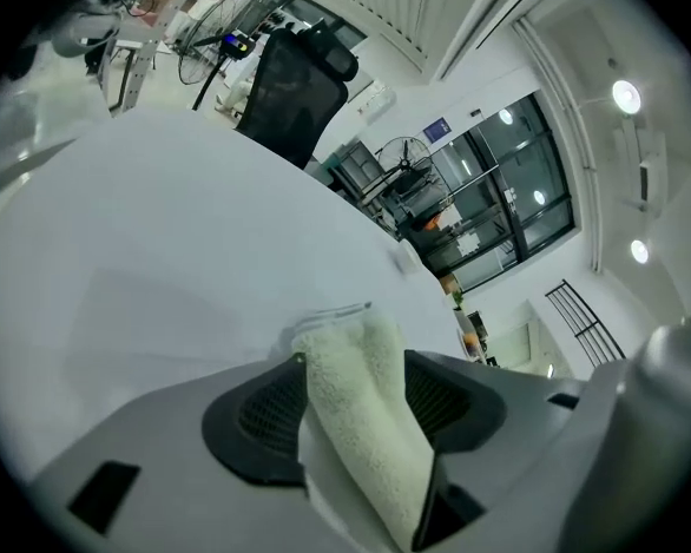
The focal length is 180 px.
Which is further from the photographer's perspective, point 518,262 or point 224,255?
point 518,262

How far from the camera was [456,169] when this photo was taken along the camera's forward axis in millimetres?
2690

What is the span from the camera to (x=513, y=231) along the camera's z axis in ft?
9.885

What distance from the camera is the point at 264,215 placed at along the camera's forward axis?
181 mm

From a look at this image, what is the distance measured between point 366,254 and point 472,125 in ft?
12.234

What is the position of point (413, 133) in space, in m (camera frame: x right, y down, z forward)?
(1.111, -2.371, 2.341)

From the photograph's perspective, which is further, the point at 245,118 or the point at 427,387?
the point at 245,118

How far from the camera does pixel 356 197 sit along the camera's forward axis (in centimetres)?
83.4

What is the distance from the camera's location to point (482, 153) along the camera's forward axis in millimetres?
2376

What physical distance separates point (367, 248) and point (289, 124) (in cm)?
73.1

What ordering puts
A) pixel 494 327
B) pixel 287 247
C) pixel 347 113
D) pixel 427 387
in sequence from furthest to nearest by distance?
pixel 494 327
pixel 347 113
pixel 287 247
pixel 427 387

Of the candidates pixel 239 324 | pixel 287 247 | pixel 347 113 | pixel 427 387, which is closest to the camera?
pixel 427 387

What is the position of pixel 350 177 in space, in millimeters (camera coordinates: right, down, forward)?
(84, -1744, 2874)

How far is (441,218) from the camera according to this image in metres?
3.277

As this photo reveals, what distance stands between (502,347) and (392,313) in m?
7.101

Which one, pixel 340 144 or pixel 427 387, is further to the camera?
pixel 340 144

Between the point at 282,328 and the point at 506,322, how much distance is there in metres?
6.210

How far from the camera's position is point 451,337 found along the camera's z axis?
1.788 ft

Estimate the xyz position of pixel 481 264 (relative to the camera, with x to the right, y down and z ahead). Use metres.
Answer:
(3.292, -0.265, 3.655)

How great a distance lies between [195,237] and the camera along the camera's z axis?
0.366ft

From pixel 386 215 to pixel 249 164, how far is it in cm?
340.6

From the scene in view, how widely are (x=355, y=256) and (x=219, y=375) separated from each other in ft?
0.802

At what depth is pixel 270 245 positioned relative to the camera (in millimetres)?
169
